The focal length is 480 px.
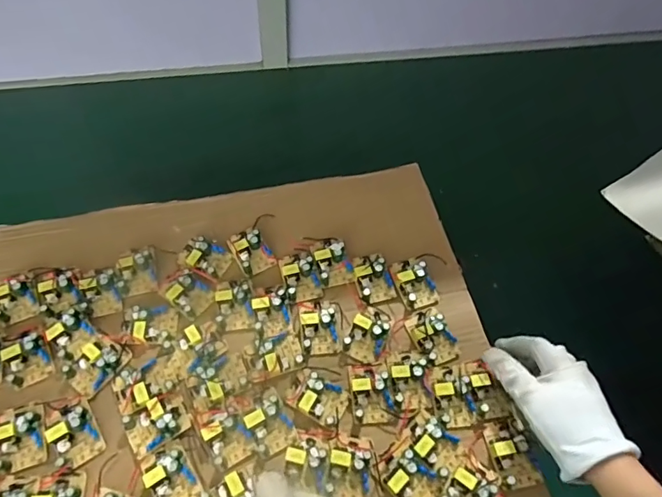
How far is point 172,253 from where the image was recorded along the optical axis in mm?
487

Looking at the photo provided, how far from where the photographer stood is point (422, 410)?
0.42 m

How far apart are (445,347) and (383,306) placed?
0.07 m

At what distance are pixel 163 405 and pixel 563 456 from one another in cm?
31.5

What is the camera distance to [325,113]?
0.87 m

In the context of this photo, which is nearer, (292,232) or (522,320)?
(292,232)

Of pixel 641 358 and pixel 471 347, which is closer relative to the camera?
pixel 471 347

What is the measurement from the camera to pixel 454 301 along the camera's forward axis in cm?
47.5

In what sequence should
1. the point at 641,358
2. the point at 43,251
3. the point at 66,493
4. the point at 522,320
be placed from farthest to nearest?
1. the point at 522,320
2. the point at 641,358
3. the point at 43,251
4. the point at 66,493

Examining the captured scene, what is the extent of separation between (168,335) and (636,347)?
0.59 metres

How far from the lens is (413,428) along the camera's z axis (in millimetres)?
410

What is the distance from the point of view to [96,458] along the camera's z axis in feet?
1.26

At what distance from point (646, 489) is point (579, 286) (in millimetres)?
396

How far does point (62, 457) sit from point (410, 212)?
1.303ft

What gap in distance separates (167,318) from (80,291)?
0.282 ft

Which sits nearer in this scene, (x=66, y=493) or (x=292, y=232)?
(x=66, y=493)

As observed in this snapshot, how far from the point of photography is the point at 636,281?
63.0 cm

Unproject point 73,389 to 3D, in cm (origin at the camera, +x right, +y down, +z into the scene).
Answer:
(-22.7, 12.4, 41.4)

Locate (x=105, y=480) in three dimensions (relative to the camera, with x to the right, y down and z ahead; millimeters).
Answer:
(-180, 184, 375)

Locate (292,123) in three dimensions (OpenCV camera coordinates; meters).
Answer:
(-0.071, -0.230, 0.880)

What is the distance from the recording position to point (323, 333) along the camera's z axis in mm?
449

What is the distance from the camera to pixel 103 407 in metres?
0.41

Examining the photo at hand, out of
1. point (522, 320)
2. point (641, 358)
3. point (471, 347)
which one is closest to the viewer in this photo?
point (471, 347)
